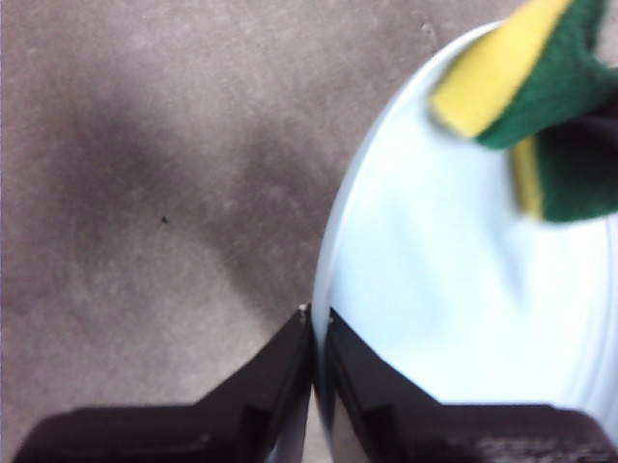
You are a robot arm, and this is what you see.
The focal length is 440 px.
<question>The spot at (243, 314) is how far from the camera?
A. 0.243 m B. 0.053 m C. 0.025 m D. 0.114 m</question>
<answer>A</answer>
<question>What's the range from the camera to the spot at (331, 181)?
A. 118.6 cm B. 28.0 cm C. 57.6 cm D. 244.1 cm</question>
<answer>B</answer>
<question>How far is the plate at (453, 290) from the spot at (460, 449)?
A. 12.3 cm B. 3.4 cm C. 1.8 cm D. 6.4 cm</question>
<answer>A</answer>
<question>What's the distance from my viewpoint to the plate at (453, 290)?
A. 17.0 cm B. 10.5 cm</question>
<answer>A</answer>
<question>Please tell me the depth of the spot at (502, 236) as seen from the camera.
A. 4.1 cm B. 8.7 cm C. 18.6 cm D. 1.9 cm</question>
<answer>C</answer>
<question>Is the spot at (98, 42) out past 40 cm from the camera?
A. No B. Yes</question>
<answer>A</answer>
